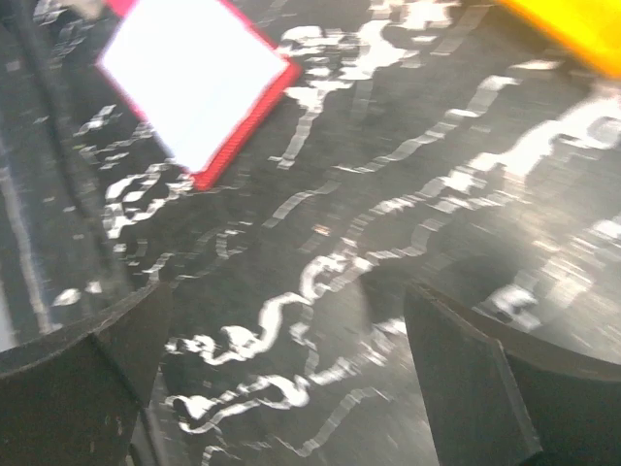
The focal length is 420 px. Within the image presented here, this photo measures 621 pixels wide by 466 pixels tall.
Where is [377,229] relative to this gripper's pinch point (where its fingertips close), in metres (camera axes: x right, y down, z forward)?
(0.047, -0.022, 0.094)

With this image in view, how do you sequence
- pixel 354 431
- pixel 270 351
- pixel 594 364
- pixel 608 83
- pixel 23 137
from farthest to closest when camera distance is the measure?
pixel 23 137
pixel 270 351
pixel 354 431
pixel 608 83
pixel 594 364

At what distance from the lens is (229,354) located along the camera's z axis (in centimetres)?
27.9

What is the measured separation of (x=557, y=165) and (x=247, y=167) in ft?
0.579

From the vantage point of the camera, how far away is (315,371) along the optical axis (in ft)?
0.830

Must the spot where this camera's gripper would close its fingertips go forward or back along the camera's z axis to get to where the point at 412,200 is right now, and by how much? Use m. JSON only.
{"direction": "forward", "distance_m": 0.086}

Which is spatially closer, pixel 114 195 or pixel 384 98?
pixel 384 98

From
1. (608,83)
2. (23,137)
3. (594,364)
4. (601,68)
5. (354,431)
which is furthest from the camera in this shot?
(23,137)

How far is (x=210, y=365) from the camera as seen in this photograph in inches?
11.19

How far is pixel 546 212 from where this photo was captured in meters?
0.209

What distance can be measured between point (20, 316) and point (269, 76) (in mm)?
315

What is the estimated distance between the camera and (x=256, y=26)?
11.08 inches

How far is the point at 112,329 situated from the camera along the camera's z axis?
0.099m

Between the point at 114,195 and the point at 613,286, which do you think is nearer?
the point at 613,286

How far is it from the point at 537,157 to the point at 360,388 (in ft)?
0.506

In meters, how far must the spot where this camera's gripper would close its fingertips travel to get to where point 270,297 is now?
0.122

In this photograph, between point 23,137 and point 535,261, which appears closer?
point 535,261

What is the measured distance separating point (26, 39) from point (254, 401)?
39.4 cm

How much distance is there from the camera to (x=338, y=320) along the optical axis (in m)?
0.249

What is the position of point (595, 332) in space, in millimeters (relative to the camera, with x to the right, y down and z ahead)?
(132, 46, 199)

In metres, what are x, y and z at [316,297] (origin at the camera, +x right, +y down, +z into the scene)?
(0.004, 0.039, 0.255)

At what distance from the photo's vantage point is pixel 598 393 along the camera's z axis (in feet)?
0.187

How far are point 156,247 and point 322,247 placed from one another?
0.436ft

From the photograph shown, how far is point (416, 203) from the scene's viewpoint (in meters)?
0.234

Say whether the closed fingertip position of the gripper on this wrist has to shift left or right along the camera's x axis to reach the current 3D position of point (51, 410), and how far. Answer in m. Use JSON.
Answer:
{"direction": "left", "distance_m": 0.038}

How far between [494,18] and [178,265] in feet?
0.807

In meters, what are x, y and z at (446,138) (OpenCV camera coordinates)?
(0.073, -0.051, 0.229)
